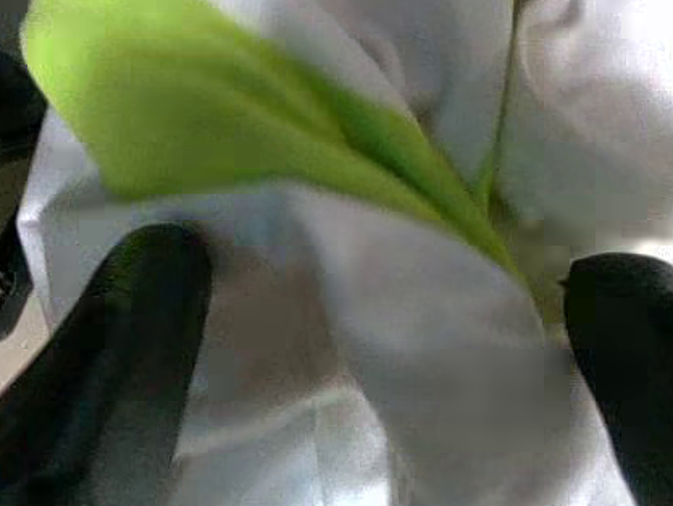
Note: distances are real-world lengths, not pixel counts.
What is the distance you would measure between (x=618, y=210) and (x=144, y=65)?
8.3 cm

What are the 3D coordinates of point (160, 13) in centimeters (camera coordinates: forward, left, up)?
(10.3, 2.8, 3.8)

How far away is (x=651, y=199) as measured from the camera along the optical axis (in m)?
0.112

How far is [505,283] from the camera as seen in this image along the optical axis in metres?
0.099

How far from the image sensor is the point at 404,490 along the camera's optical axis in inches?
3.90

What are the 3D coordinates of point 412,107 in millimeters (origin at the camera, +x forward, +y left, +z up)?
(110, -13, 25)

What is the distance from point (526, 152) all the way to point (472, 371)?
4.3cm

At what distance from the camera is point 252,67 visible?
3.94 inches

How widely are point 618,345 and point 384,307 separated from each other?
1.23 inches

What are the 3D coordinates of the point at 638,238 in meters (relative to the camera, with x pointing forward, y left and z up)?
(0.113, -0.052, 0.003)

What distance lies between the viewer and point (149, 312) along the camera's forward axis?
0.079m

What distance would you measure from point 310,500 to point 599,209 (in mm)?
69

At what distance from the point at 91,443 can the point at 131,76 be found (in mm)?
61

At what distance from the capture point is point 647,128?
0.370 feet

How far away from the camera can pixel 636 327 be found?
3.28 inches

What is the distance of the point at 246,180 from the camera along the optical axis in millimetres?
98

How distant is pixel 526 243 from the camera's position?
0.120m
